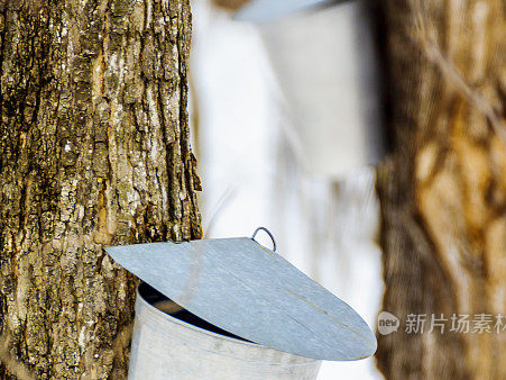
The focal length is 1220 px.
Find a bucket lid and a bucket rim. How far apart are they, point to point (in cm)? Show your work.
Bucket lid: at (250, 295), depth ≈ 126.6 cm
Bucket rim: at (215, 335), depth ≈ 121.9 cm
Gap across the image ≈ 5.4 cm
Depth gap = 126.6 − 121.9 = 4.7 cm
Total distance = √(gap across the image² + depth gap²) = √(5.4² + 4.7²) = 7.2 cm
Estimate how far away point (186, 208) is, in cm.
137.3
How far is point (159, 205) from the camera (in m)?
1.342
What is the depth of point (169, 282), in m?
1.233
